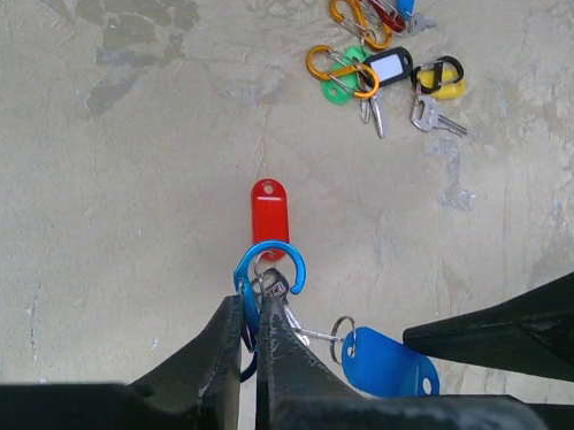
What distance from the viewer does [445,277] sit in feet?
1.045

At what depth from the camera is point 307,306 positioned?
27.0 centimetres

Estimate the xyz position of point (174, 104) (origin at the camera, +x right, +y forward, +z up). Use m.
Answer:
(-0.064, 0.254, 0.063)

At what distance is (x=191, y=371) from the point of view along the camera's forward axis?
0.267 ft

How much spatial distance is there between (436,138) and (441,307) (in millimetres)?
123

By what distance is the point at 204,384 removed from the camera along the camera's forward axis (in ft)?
0.246

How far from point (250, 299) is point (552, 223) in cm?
33.4

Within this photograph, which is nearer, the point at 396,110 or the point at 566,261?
the point at 396,110

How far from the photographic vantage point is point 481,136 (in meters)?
0.354

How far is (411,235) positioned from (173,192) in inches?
6.46

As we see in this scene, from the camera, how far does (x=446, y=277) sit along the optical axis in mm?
319

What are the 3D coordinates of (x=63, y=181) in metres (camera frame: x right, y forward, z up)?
(-0.113, 0.224, 0.017)

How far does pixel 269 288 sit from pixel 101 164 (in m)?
0.114

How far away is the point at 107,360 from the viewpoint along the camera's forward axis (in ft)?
0.721

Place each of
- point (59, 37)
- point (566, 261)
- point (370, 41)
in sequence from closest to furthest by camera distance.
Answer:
point (59, 37)
point (370, 41)
point (566, 261)

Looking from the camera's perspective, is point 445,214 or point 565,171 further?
point 565,171

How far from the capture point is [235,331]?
10.6cm

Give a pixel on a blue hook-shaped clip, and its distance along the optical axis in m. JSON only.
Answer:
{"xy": [251, 309], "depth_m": 0.129}
